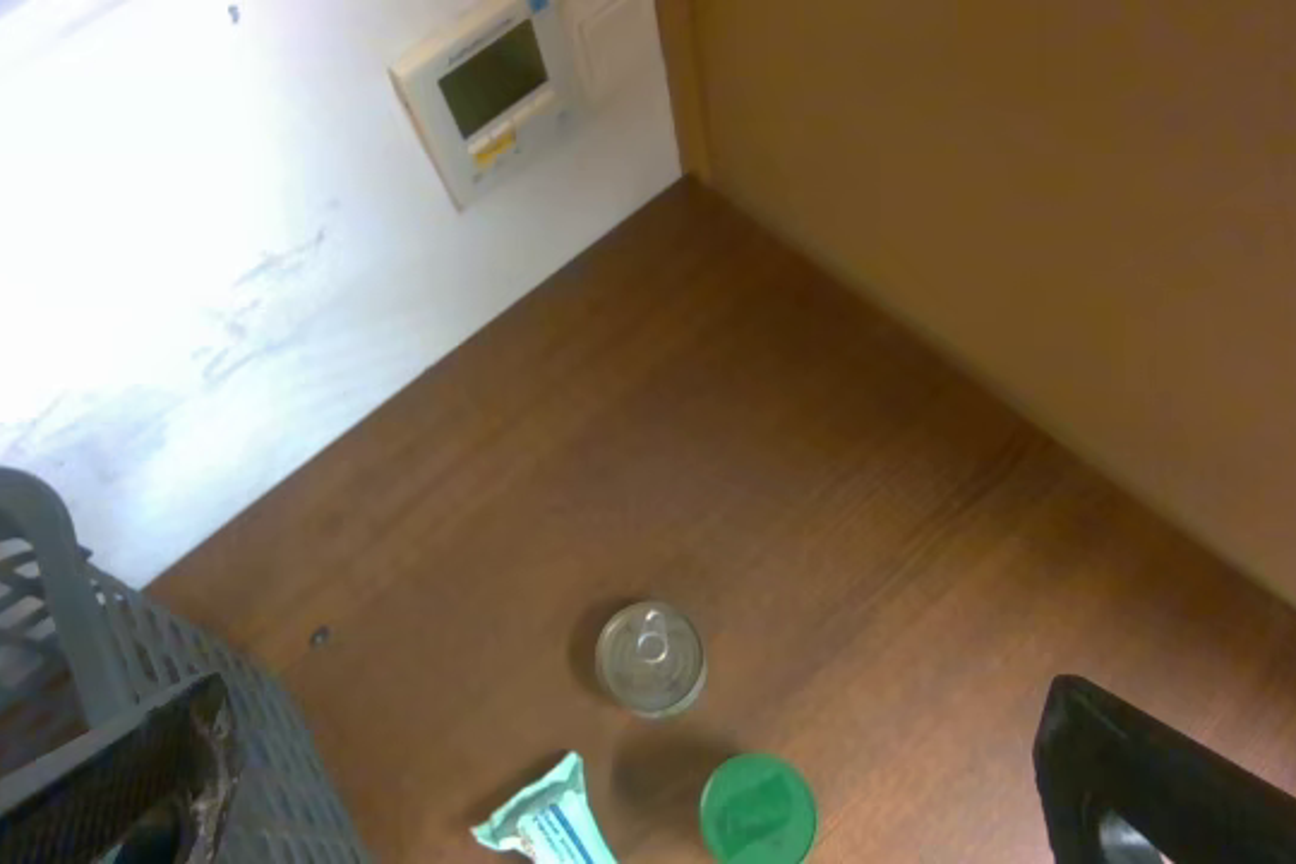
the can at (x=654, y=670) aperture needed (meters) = 0.078
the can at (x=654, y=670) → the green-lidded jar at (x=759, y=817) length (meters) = 0.124
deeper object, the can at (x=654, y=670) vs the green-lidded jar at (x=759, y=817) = can
